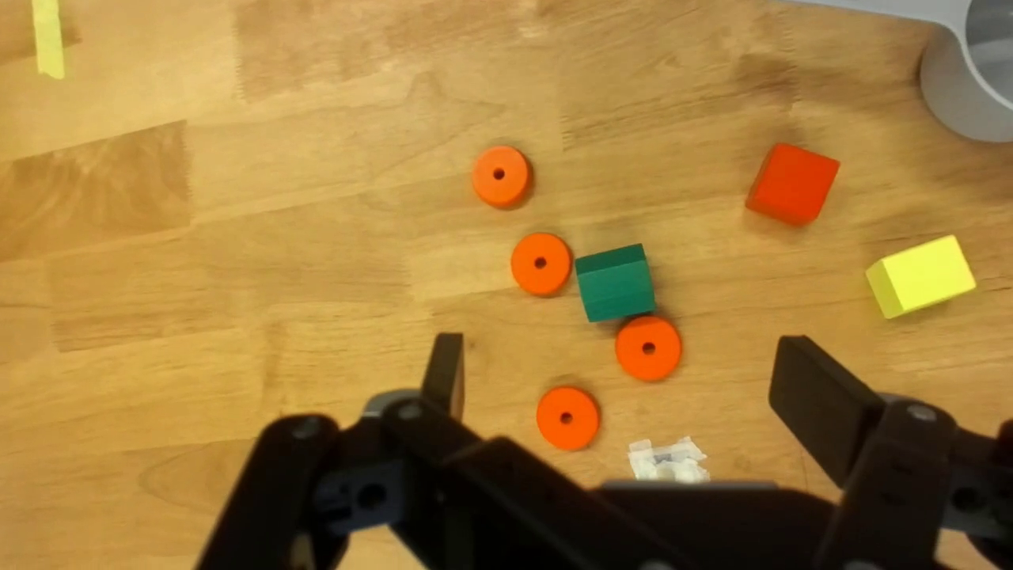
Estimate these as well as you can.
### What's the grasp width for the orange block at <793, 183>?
3.4 centimetres

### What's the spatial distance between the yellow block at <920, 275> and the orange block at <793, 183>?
7.5 centimetres

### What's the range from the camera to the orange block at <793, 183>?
30.0 centimetres

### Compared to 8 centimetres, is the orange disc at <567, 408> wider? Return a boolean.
false

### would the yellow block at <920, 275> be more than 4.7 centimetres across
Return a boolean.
false

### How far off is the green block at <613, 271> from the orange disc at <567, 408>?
8.8 centimetres

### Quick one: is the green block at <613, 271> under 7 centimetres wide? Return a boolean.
true

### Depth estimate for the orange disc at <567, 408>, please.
34.0 centimetres

